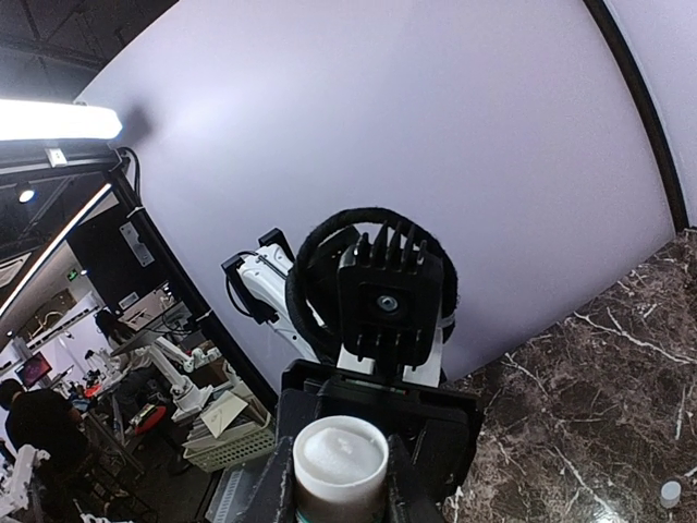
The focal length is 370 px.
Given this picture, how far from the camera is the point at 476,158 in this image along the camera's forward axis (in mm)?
615

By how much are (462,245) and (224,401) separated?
67.7 centimetres

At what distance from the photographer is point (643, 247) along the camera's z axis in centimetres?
62.5

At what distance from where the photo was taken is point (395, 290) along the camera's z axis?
0.127 meters

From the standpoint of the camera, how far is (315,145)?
63.0 cm

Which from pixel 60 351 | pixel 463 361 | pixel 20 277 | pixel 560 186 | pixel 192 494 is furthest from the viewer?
pixel 20 277

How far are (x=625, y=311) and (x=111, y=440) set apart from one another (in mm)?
3590

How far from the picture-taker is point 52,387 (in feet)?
7.947

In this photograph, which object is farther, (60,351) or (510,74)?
(60,351)

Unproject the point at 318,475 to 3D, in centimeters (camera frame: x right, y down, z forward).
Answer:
(-0.4, 4.4, 6.9)

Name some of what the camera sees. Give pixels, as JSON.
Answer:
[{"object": "small white cap", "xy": [668, 491]}]

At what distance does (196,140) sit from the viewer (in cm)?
63.9

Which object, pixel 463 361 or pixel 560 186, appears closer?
pixel 560 186

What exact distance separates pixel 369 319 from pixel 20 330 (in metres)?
4.464

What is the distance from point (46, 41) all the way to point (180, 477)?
132.24 inches

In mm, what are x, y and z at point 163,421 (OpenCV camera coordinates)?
(-1486, 1352, 2753)

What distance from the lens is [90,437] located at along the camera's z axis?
2.566m

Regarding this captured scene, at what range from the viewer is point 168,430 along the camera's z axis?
277.2 centimetres
